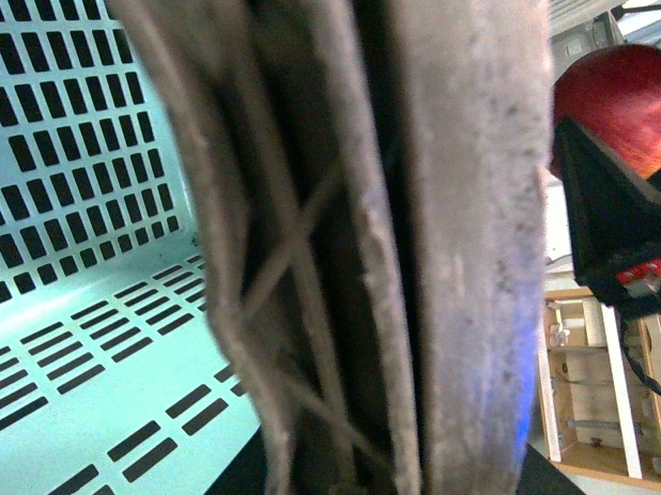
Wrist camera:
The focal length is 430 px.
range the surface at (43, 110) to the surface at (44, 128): 11 mm
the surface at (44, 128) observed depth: 259 mm
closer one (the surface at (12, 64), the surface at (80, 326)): The surface at (12, 64)
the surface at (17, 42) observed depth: 237 mm
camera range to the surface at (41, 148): 260 mm
